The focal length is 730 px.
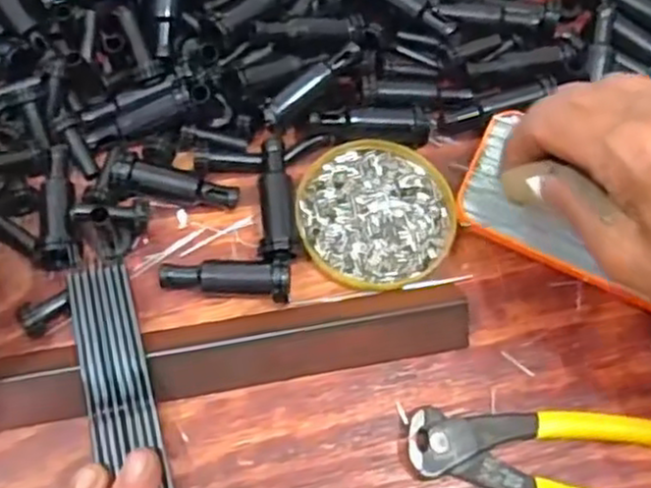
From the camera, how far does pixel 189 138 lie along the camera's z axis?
39.5cm

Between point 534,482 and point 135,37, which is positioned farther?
point 135,37

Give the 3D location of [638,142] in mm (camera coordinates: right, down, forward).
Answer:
(116, -38, 280)

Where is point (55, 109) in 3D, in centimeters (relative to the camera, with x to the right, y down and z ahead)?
(-15.2, -7.6, 40.0)

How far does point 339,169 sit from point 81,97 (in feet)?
0.504

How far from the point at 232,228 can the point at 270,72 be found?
0.285 ft

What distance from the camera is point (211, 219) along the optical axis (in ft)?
1.298

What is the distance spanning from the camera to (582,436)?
365 mm

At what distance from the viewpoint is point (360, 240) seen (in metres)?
0.394

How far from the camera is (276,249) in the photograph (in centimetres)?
36.9

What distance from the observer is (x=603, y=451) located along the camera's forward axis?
365 mm

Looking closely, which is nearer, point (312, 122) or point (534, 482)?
point (534, 482)

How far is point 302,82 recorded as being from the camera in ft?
1.288

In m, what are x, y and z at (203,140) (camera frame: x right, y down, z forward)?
(-0.067, -0.057, 0.396)

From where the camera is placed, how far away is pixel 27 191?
1.235 ft

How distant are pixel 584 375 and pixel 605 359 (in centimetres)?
1.5

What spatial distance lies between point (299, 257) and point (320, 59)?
0.369ft

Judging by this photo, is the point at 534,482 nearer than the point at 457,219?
Yes

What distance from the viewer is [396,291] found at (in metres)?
0.386

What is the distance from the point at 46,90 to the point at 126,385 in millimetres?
172

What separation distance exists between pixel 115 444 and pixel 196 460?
0.130 feet
